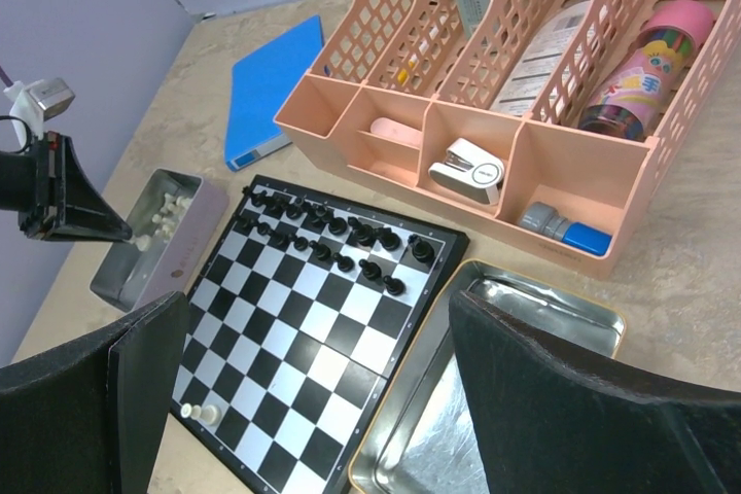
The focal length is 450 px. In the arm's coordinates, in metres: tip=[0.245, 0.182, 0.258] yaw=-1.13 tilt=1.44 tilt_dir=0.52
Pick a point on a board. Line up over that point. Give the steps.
Board: pixel (303, 328)
Going straight down, the gripper lands at: (484, 413)
Error right in the image ~ -0.151 m
Error up in the image ~ 0.090 m
Image right, in the arm's axes = (cos(yaw), sin(yaw)) = (cos(-1.13), sin(-1.13)) = (0.427, -0.904)
Image up, in the arm's axes = (-sin(yaw), cos(yaw)) = (0.904, 0.427)
Move = error right * image right + error up * image up = -0.151 * (0.427, -0.904) + 0.090 * (0.904, 0.427) = (0.017, 0.175) m
New position = tip + move = (0.245, 0.182) + (0.017, 0.175) = (0.262, 0.357) m
Length of the move = sqrt(0.017**2 + 0.175**2) = 0.176 m
Already lined up (within 0.02 m)? 0.176 >= 0.02, so no
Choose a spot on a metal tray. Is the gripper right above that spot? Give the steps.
Metal tray: pixel (418, 457)
Going straight down, the gripper lands at: (484, 413)
Error right in the image ~ -0.055 m
Error up in the image ~ -0.026 m
Image right, in the arm's axes = (cos(yaw), sin(yaw)) = (cos(-1.13), sin(-1.13)) = (0.427, -0.904)
Image up, in the arm's axes = (-sin(yaw), cos(yaw)) = (0.904, 0.427)
Move = error right * image right + error up * image up = -0.055 * (0.427, -0.904) + (-0.026) * (0.904, 0.427) = (-0.047, 0.039) m
New position = tip + move = (0.245, 0.182) + (-0.047, 0.039) = (0.198, 0.221) m
Length of the move = sqrt((-0.047)**2 + 0.039**2) = 0.061 m
Lined up (within 0.02 m)? 0.061 >= 0.02, so no
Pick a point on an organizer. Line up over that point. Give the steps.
Organizer: pixel (399, 69)
Going straight down, the gripper lands at: (484, 413)
Error right in the image ~ -0.018 m
Error up in the image ~ 0.353 m
Image right, in the arm's axes = (cos(yaw), sin(yaw)) = (cos(-1.13), sin(-1.13)) = (0.427, -0.904)
Image up, in the arm's axes = (-sin(yaw), cos(yaw)) = (0.904, 0.427)
Move = error right * image right + error up * image up = -0.018 * (0.427, -0.904) + 0.353 * (0.904, 0.427) = (0.311, 0.167) m
New position = tip + move = (0.245, 0.182) + (0.311, 0.167) = (0.556, 0.349) m
Length of the move = sqrt(0.311**2 + 0.167**2) = 0.353 m
Already lined up (within 0.02 m)? 0.353 >= 0.02, so no
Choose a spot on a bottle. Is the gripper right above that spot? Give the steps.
Bottle: pixel (542, 220)
Going straight down, the gripper lands at: (484, 413)
Error right in the image ~ 0.073 m
Error up in the image ~ 0.129 m
Image right, in the arm's axes = (cos(yaw), sin(yaw)) = (cos(-1.13), sin(-1.13)) = (0.427, -0.904)
Image up, in the arm's axes = (-sin(yaw), cos(yaw)) = (0.904, 0.427)
Move = error right * image right + error up * image up = 0.073 * (0.427, -0.904) + 0.129 * (0.904, 0.427) = (0.148, -0.011) m
New position = tip + move = (0.245, 0.182) + (0.148, -0.011) = (0.393, 0.171) m
Length of the move = sqrt(0.148**2 + (-0.011)**2) = 0.148 m
Lined up (within 0.02 m)? 0.148 >= 0.02, so no
